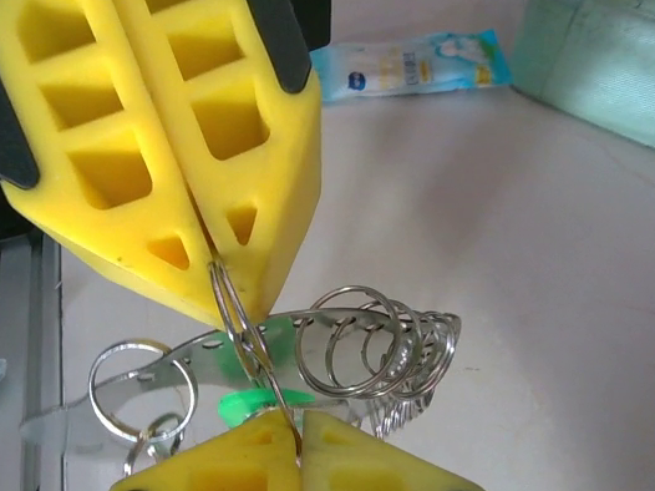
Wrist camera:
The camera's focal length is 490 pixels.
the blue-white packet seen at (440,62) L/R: right
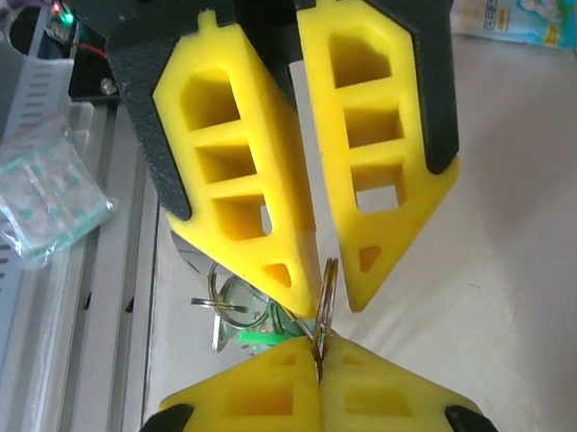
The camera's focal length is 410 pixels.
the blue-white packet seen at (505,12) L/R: right
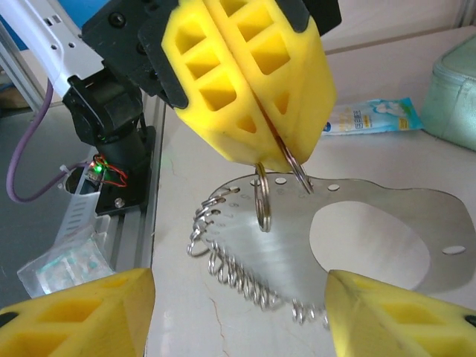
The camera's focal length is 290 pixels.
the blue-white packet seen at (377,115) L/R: right
